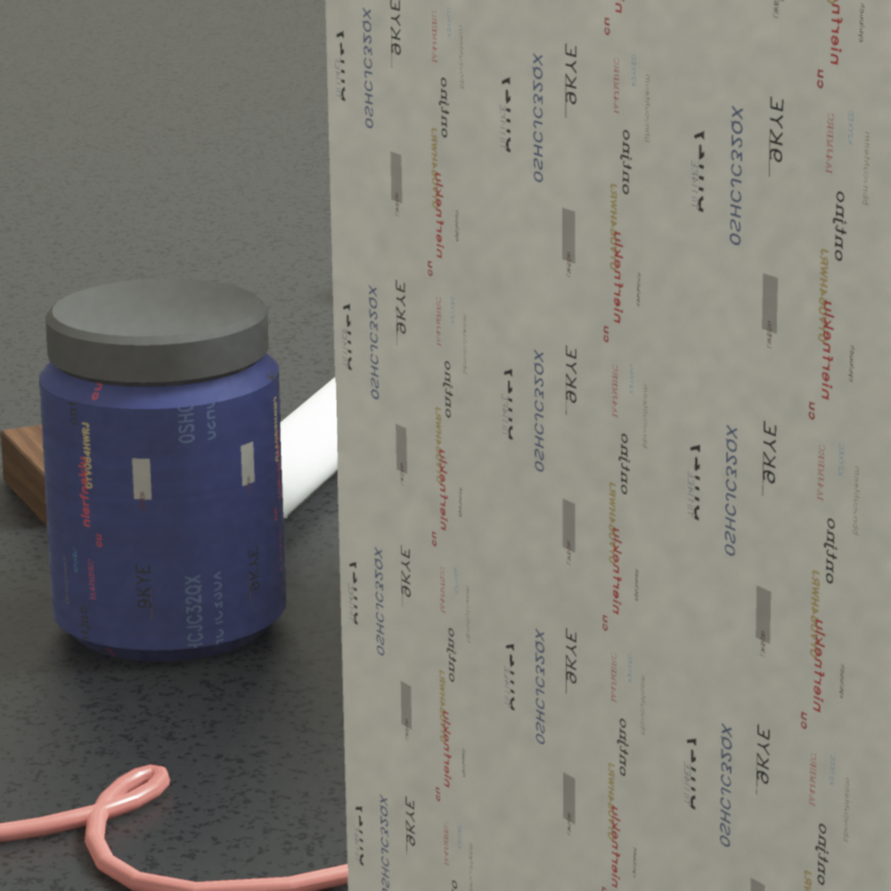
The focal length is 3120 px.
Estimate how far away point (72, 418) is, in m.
0.890
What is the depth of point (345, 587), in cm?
70.8
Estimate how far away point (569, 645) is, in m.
0.638
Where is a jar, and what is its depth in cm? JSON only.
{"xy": [163, 469], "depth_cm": 88.7}
